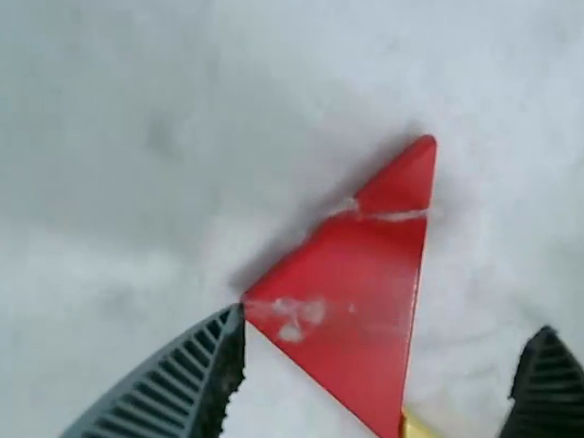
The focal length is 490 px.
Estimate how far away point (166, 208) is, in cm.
13.4
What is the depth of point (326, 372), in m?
0.148
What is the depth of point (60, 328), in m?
0.139
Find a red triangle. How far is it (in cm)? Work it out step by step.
Position in the image: (334, 304)
Edges: (270, 272), (417, 291)
Apparent span = sqrt((417 - 270)**2 + (291 - 272)**2) = 148 px
True span ~ 4.4 cm
Depth = focal length * true span / apparent span = 490 * 4.4 / 148 = 14.6 cm
